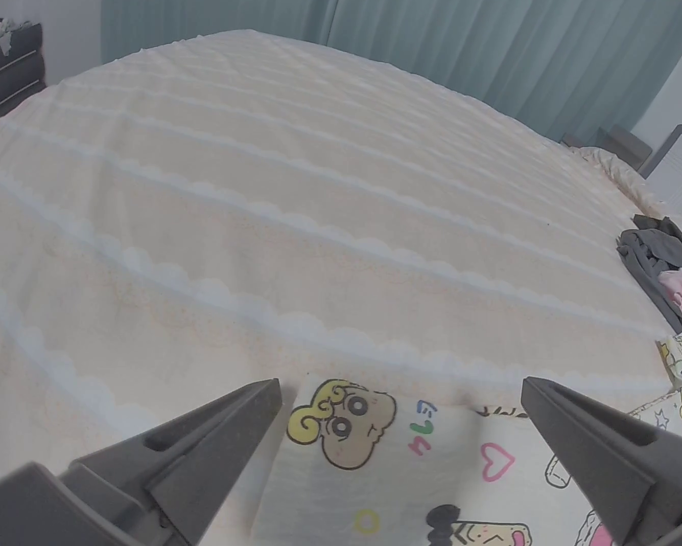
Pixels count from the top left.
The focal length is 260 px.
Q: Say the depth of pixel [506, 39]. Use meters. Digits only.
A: 0.762
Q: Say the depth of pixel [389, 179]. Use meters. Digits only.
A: 0.260
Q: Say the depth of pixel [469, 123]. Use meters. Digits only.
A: 0.509
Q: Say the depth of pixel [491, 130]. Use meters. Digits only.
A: 0.536
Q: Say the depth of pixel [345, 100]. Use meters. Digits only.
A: 0.397
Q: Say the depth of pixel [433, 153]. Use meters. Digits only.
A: 0.333
